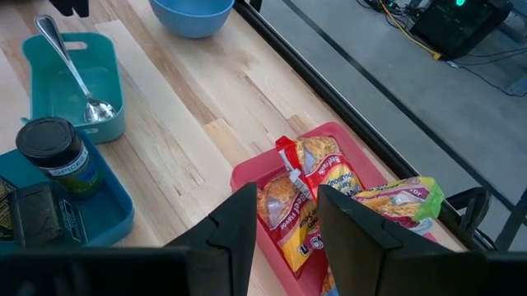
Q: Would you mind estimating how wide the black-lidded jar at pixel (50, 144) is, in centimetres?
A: That'd be about 4 cm.
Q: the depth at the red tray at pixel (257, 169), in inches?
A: The camera is 13 in from the red tray at pixel (257, 169).
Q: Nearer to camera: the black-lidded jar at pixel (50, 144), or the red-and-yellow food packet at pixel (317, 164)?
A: The black-lidded jar is closest.
